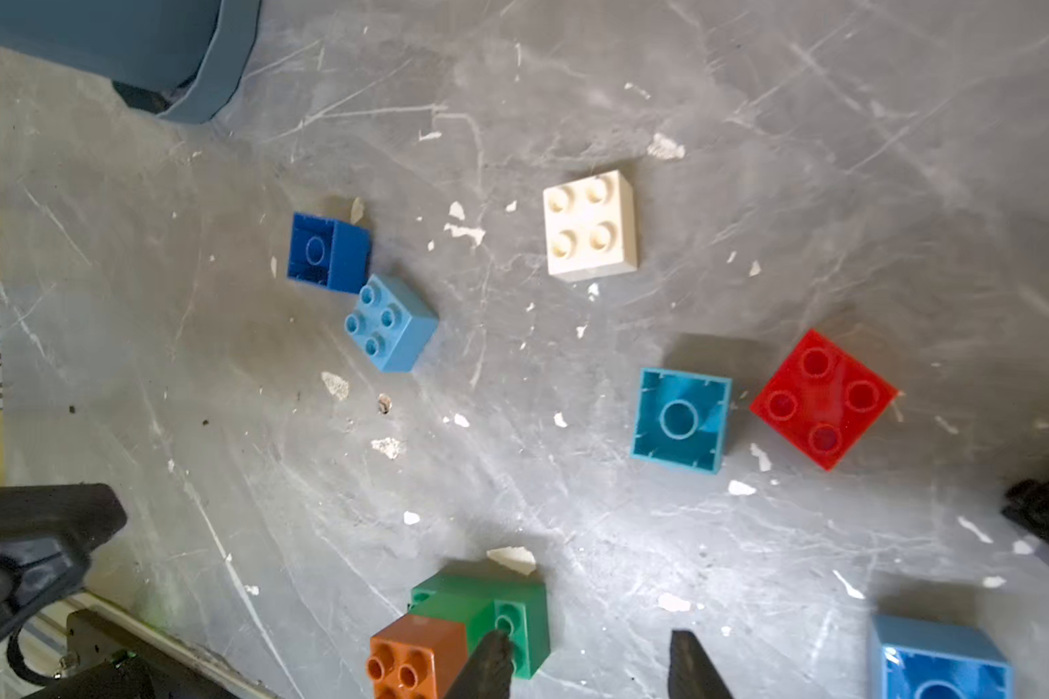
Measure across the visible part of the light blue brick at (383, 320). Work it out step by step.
Physical size ~ 3.6 cm
Endpoints: (357, 305), (424, 345)
Size in the image = sqrt((424 - 357)**2 + (345 - 305)**2) = 78 px
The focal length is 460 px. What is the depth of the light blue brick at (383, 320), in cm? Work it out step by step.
Depth = focal length * physical size / size in the image = 460 * 3.6 / 78 = 21.2 cm
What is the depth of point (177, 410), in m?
0.317
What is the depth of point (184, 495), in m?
0.319
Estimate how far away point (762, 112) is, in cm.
17.0
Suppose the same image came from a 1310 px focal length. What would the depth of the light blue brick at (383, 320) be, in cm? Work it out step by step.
Depth = focal length * physical size / size in the image = 1310 * 3.6 / 78 = 60.5 cm
